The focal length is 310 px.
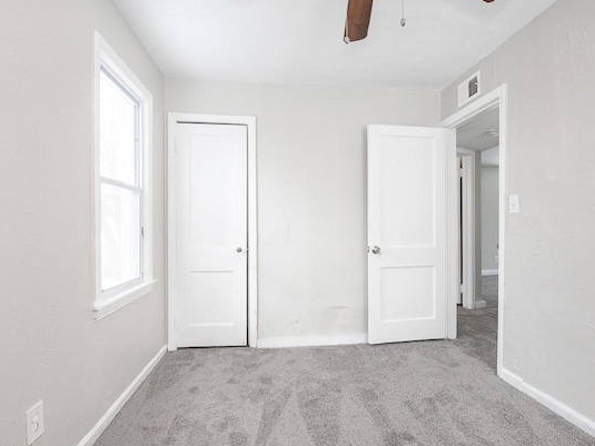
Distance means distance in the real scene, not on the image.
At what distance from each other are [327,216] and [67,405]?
7.13ft

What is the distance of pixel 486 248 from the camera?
6.52 meters

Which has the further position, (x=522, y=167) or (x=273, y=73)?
(x=273, y=73)

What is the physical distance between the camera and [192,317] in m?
2.81

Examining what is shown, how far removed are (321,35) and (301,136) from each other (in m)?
0.89

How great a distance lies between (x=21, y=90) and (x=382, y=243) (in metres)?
2.49

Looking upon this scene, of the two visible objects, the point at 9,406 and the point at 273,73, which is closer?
the point at 9,406

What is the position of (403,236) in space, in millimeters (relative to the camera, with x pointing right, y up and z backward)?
(975, -126, -2827)

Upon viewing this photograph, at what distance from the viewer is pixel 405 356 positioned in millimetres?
2540

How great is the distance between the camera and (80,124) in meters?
1.54

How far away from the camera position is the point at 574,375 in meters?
1.64

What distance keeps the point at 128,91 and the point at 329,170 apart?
5.50 feet

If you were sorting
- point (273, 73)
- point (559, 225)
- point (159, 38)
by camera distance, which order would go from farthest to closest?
1. point (273, 73)
2. point (159, 38)
3. point (559, 225)

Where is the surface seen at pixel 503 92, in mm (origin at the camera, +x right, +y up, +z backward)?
(1446, 910, -2152)

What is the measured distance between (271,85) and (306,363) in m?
2.43

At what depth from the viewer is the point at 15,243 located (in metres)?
1.13

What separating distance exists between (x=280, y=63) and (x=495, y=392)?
283 centimetres

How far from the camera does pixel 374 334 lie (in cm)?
278

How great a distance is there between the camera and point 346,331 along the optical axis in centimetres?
290

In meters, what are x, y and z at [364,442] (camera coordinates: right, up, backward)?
(0.34, -1.10, -1.54)

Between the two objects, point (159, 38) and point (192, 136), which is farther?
point (192, 136)

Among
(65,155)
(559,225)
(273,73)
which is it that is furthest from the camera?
(273,73)

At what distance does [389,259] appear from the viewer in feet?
9.20
